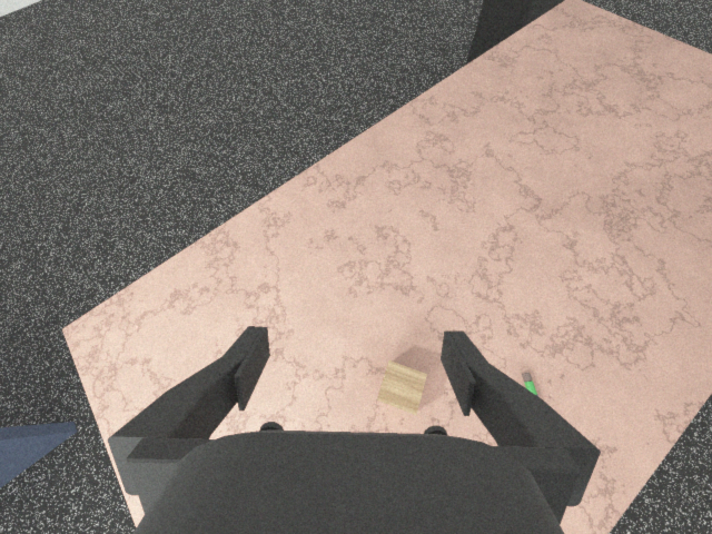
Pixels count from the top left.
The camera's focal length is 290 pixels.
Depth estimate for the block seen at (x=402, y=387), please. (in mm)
Around 300 millimeters.
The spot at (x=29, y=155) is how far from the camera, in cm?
Maybe 187.9 centimeters.
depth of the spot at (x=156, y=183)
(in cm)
171.9 centimeters or so.
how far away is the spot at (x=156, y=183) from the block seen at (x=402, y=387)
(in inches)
The distance is about 77.6 inches.
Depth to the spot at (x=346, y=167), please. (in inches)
The spot at (x=346, y=167) sits about 18.8 inches away.
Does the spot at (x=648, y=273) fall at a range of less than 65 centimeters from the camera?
Yep
